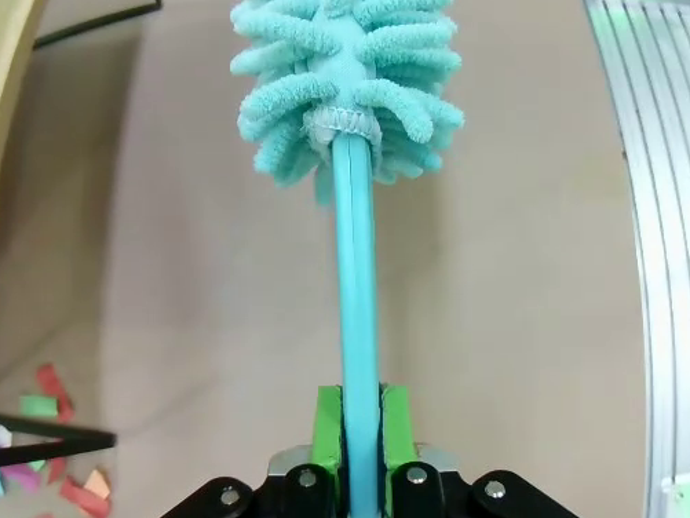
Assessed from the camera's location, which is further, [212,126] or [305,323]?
[212,126]

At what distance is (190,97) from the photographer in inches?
15.72

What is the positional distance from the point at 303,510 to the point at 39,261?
1.297ft

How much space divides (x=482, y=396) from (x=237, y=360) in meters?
0.171

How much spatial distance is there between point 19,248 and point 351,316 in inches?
15.90

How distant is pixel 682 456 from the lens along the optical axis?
40.5cm

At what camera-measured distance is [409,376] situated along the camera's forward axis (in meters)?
0.326

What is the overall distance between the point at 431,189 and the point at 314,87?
25.0 cm

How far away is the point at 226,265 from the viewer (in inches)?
14.16

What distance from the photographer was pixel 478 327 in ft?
1.075

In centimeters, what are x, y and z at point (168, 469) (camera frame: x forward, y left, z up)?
(33.0, 13.0, -15.3)

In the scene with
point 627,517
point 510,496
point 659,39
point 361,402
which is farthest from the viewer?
point 659,39

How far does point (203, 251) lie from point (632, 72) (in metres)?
0.528

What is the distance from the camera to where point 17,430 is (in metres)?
0.351

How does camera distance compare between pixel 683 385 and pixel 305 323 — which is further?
pixel 683 385

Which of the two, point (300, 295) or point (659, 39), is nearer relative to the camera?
point (300, 295)

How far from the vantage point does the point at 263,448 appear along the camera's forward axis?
0.326 metres

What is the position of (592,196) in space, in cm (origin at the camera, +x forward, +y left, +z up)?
(33.8, -18.3, 4.7)

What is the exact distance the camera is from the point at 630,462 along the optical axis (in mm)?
291

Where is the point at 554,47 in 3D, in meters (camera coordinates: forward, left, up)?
(0.371, -0.175, 0.179)

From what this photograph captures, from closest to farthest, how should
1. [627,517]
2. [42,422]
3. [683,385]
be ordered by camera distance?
[627,517] → [42,422] → [683,385]

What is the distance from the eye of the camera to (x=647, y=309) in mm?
449

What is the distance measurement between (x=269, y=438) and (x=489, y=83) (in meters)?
0.314
